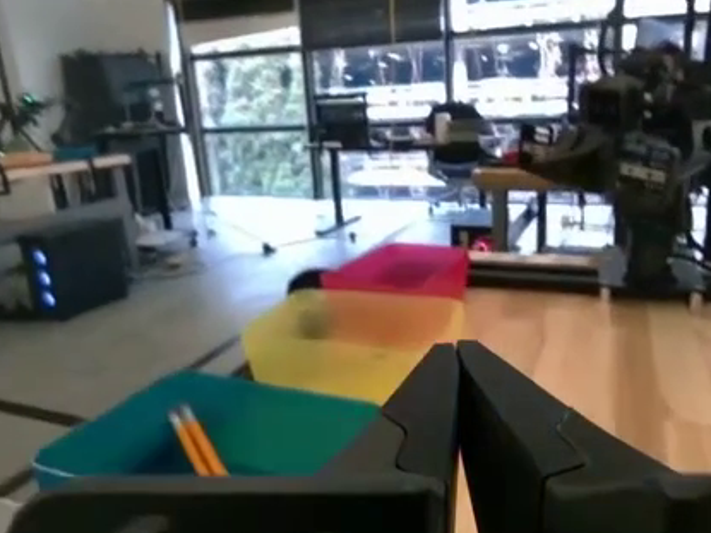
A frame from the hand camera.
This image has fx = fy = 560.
how far away is the surface at column 52, row 141 from the surface at column 221, row 247
I need it in feet.
Answer:
4.3
The surface at column 221, row 247 is how far from the camera, in feet?
Answer:
14.3
what is distance of the surface at column 7, row 415 to the camera
I need it in feet.
Answer:
7.1
am i right that the surface at column 197, row 52 is further from camera than the surface at column 14, row 7
Answer:
yes
